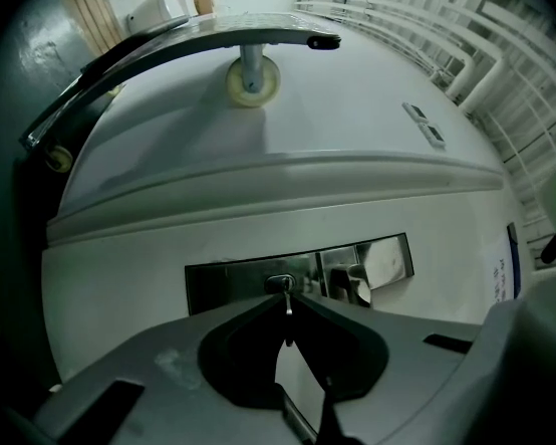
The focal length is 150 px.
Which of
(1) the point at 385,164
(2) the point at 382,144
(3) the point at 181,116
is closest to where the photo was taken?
(1) the point at 385,164

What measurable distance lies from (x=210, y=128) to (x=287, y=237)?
31.1 centimetres

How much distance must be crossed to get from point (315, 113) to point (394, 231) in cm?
31.5

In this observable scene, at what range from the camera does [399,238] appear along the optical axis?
7.31 inches

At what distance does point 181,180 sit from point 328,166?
0.259 m

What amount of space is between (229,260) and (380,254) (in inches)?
7.92

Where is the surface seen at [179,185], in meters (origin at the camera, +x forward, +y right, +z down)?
(0.237, -0.174, -0.065)

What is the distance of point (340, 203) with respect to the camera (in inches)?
8.68

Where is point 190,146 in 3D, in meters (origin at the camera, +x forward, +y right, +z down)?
(0.285, -0.192, -0.166)

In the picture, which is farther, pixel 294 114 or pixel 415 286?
pixel 294 114

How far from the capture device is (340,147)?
0.275 meters

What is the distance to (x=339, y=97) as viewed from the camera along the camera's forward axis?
0.339m

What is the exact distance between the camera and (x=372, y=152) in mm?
249

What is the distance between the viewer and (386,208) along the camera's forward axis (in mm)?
205

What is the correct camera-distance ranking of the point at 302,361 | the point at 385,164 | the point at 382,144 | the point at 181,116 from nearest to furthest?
the point at 302,361 → the point at 385,164 → the point at 382,144 → the point at 181,116

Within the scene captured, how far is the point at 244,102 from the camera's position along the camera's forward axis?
0.978ft

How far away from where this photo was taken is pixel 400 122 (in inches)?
12.54

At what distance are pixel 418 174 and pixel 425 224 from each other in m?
0.118

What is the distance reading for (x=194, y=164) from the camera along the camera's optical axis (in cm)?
26.5

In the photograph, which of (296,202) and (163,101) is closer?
(296,202)

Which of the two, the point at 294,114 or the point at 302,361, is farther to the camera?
the point at 294,114

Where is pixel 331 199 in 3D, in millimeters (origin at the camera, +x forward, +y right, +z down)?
(226, 83, -36)

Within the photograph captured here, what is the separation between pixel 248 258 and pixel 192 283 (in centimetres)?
8.2
